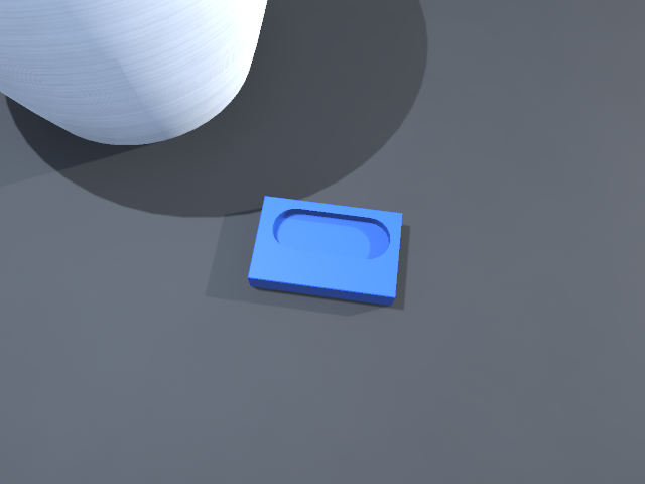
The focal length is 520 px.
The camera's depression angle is 66°.
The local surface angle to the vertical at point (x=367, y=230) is 90°.
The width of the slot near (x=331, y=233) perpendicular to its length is 29 millimeters.
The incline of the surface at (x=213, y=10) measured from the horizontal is 81°.
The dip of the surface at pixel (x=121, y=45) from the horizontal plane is 82°.
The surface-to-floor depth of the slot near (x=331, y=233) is 7 millimeters.
